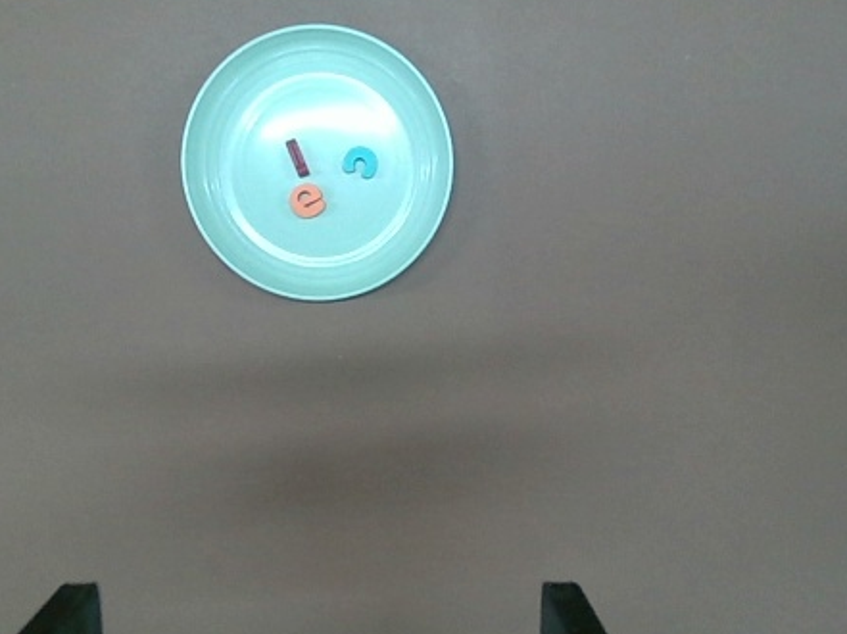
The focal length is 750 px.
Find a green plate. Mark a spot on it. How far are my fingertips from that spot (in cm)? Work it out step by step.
Where the fingertips would meet: pixel (324, 599), depth ≈ 16.4 cm
Green plate: pixel (269, 97), depth ≈ 55.2 cm
Ahead = object depth − fingertip depth = 55.2 − 16.4 = 38.8 cm
Right of the fingertips ≈ -6.5 cm
Down from the fingertips ≈ -22.6 cm
Distance = √(ahead² + right² + down²) = √(38.8² + (-6.5)² + (-22.6)²) = 45.4 cm
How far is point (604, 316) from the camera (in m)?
0.587
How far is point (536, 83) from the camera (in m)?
0.557
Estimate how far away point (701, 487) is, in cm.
61.1
